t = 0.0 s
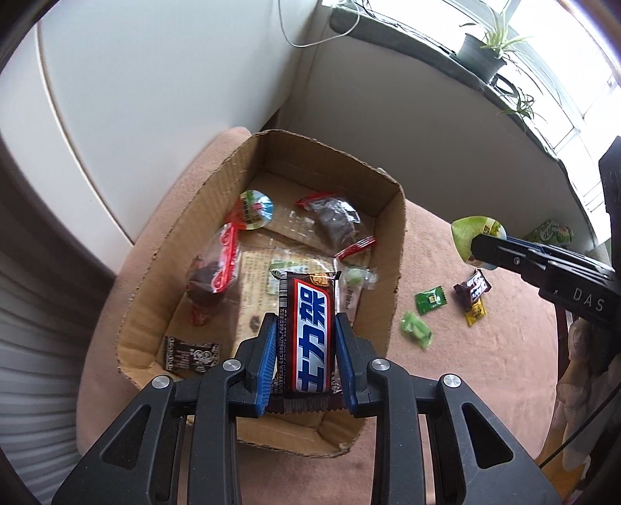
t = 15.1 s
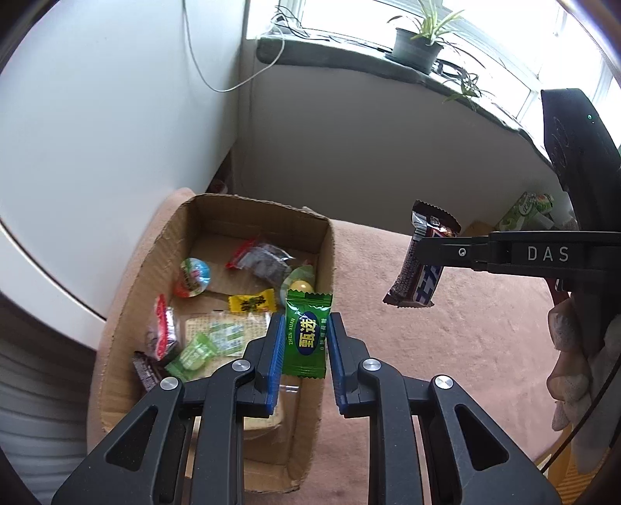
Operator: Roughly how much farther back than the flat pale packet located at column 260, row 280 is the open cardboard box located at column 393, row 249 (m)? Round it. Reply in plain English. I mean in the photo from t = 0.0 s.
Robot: The additional distance from the camera to the open cardboard box located at column 393, row 249, beyond the flat pale packet located at column 260, row 280, is 0.03m.
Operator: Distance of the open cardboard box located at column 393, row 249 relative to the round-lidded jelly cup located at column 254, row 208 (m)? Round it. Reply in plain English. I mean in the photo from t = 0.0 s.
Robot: The round-lidded jelly cup located at column 254, row 208 and the open cardboard box located at column 393, row 249 sit about 0.13m from each other.
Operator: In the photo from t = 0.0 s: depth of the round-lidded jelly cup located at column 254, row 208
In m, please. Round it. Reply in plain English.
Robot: The distance from the camera to the round-lidded jelly cup located at column 254, row 208 is 0.22m.
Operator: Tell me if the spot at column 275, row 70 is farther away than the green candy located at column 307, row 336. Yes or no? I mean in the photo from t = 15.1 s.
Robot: yes
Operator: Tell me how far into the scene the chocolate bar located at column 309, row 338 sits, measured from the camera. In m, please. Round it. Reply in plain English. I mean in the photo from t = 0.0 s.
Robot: As far as I can tell, the chocolate bar located at column 309, row 338 is 0.10m from the camera.
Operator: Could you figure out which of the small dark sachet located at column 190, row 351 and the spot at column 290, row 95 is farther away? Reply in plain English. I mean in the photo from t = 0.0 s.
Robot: For the small dark sachet located at column 190, row 351 versus the spot at column 290, row 95, the deeper object is the spot at column 290, row 95.
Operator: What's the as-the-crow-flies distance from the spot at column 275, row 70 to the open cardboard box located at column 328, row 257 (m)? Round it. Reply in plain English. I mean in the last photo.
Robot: Going straight from the spot at column 275, row 70 to the open cardboard box located at column 328, row 257 covers 0.51m.
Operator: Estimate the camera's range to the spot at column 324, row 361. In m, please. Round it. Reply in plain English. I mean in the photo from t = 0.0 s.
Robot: The spot at column 324, row 361 sits 0.10m from the camera.
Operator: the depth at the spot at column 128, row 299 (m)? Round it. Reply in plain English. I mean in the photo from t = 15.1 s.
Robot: The z-distance from the camera to the spot at column 128, row 299 is 0.16m.
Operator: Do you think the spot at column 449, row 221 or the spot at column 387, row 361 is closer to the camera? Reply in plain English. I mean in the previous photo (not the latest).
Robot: Looking at the spot at column 449, row 221 and the spot at column 387, row 361, the camera sits closer to the spot at column 387, row 361.
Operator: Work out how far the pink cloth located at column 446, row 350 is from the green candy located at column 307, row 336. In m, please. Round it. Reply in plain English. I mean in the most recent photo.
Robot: The pink cloth located at column 446, row 350 and the green candy located at column 307, row 336 sit about 0.23m from each other.
